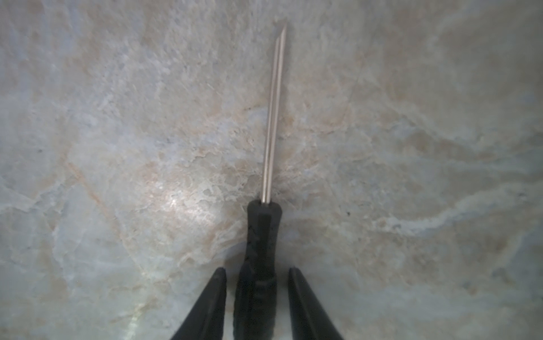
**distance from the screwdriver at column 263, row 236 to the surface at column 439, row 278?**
Estimated: 4 inches.

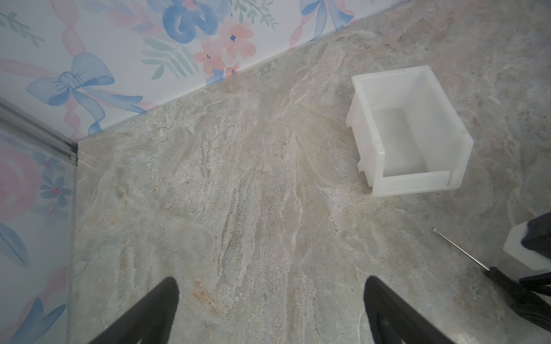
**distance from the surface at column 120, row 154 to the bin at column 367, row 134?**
Estimated: 19 inches.

